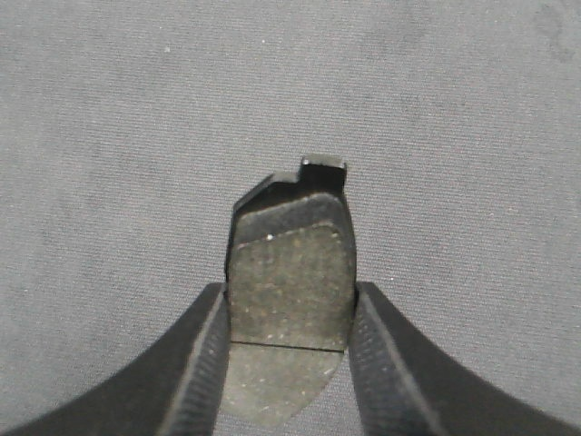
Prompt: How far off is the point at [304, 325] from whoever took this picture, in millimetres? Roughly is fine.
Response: About 122 millimeters.

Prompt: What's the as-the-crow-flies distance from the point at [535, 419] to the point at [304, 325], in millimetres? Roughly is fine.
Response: About 68 millimeters.

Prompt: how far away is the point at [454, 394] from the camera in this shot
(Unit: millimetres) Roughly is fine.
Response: About 69 millimeters.

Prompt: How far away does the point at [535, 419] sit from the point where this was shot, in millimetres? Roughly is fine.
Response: About 61 millimeters.

